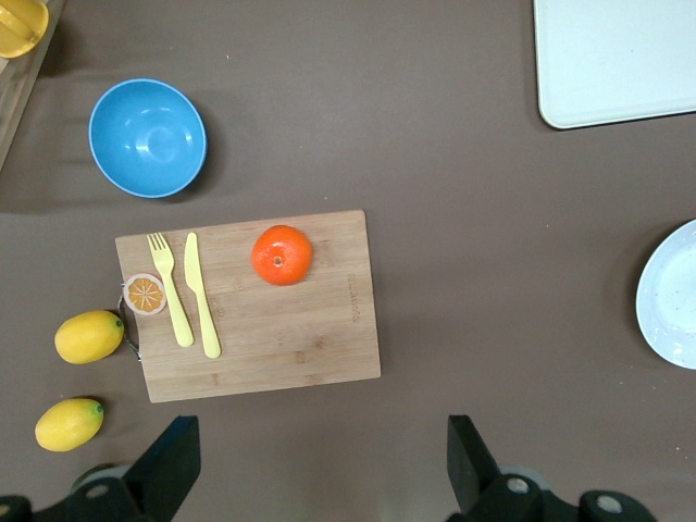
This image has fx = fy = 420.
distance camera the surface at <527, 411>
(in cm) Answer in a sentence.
The camera's distance to the surface at <527, 411> comes out to 62.7cm.

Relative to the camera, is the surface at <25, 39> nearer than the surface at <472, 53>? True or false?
true

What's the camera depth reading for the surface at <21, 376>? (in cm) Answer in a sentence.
Along the camera's viewing axis, the surface at <21, 376> is 59.1cm out.

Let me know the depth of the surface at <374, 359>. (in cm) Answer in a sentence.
From where the picture was taken, the surface at <374, 359> is about 59.1cm away.

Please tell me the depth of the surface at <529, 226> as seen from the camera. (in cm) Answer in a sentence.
The camera sees the surface at <529, 226> at a depth of 57.9cm.

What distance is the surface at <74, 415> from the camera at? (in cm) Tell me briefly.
Measured from the camera, the surface at <74, 415> is 55.8cm away.

